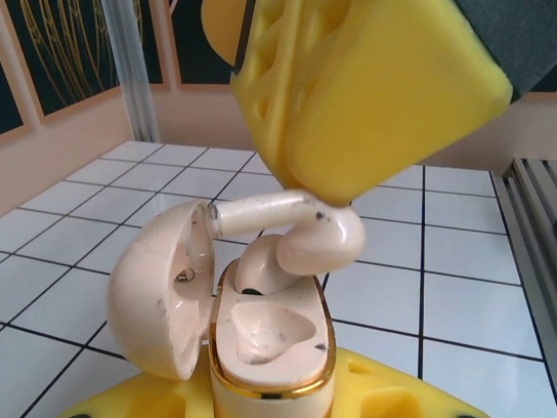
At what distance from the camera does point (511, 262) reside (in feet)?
1.518

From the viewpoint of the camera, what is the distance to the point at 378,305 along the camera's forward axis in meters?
0.410

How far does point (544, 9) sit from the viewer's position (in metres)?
0.067

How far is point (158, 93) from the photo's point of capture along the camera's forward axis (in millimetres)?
854

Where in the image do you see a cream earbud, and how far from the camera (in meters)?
(293,238), 0.080 meters

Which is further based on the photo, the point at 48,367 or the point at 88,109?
the point at 88,109

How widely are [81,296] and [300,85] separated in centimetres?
43.8

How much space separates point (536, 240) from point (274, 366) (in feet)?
1.769

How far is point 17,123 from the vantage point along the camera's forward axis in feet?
1.990

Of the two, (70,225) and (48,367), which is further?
(70,225)

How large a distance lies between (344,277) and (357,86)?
40.0 centimetres

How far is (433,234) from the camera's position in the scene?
51.6cm

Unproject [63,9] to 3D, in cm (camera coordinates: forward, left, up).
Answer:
(67.0, 36.0, 33.4)

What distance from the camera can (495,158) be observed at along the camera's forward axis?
2.360 ft

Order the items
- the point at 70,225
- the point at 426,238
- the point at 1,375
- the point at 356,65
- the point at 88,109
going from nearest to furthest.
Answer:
the point at 356,65 → the point at 1,375 → the point at 426,238 → the point at 70,225 → the point at 88,109

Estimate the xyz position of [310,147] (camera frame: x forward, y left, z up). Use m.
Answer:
(0.070, -0.005, 0.011)

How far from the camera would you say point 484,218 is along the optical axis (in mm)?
544

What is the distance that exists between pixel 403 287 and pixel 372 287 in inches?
1.31
